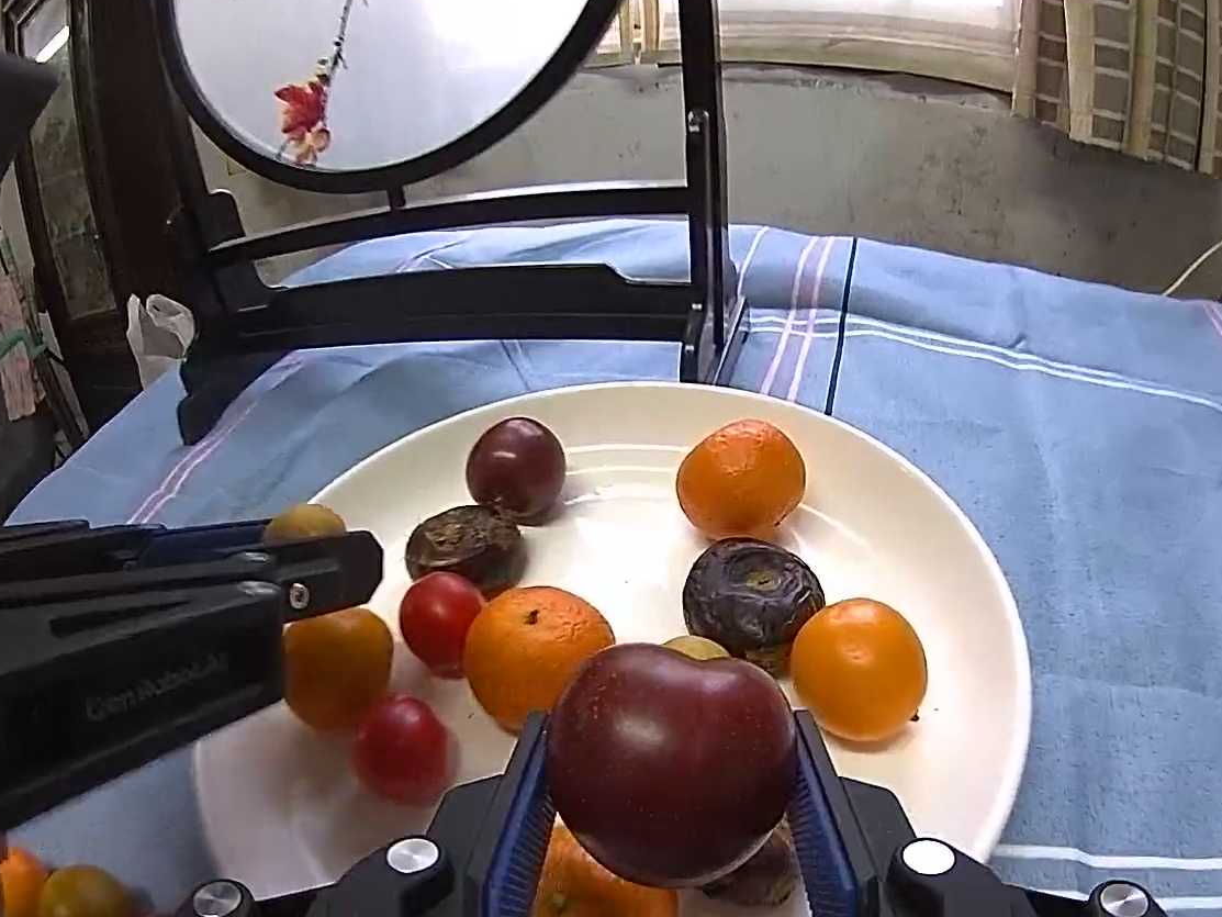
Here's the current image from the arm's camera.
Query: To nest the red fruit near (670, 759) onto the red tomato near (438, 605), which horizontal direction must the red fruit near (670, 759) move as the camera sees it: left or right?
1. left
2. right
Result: 1
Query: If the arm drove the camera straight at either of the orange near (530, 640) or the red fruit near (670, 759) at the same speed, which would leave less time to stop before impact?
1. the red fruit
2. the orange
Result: 1
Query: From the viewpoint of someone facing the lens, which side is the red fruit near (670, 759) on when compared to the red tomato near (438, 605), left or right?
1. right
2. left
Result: 2
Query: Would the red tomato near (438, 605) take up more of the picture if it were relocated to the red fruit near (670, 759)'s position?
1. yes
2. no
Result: 1
